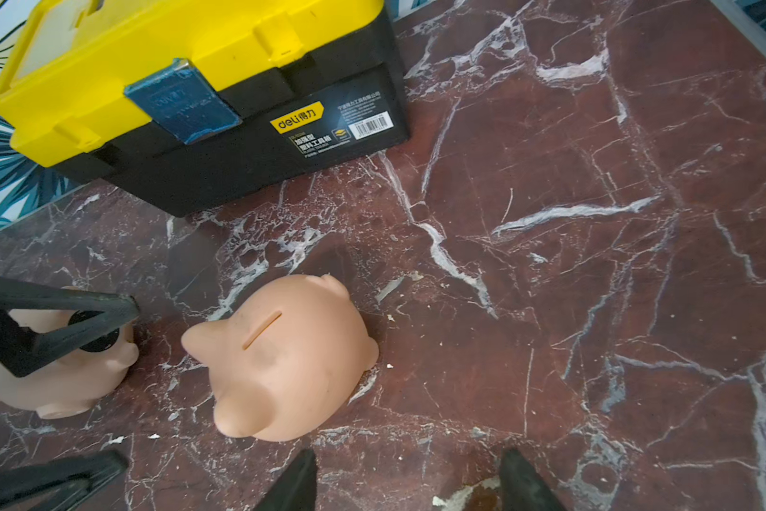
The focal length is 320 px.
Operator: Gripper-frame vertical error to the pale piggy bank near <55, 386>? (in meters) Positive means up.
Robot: -0.129
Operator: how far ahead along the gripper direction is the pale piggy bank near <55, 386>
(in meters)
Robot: 0.163
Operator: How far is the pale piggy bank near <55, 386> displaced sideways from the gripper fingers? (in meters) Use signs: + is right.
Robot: -0.331
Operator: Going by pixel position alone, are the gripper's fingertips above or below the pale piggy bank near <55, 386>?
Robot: below
